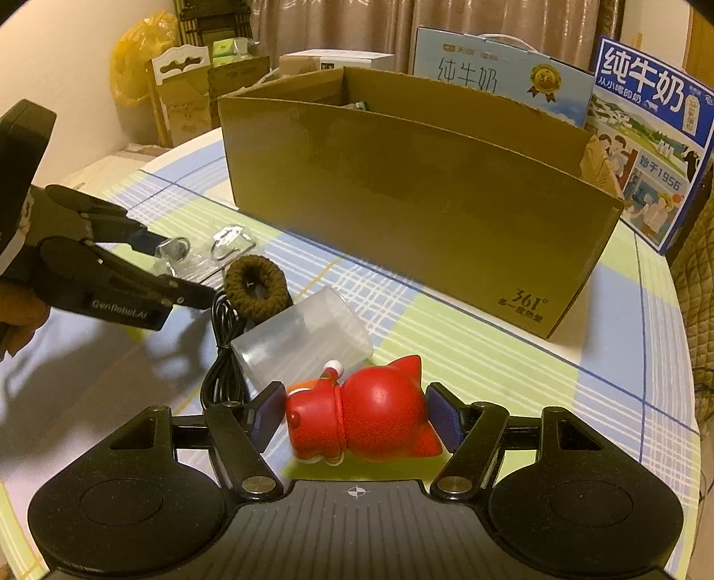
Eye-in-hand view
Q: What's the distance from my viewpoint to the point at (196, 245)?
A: ~0.296 m
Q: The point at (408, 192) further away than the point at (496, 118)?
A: no
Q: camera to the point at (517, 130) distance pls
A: ~0.313 m
